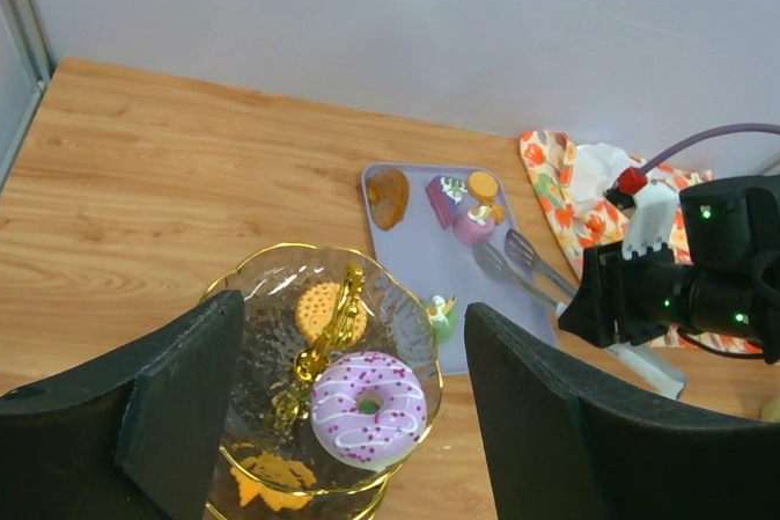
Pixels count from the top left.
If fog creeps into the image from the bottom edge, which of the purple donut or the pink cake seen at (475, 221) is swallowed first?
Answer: the purple donut
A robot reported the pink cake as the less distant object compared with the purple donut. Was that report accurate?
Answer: no
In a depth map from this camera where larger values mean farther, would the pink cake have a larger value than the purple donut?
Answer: yes
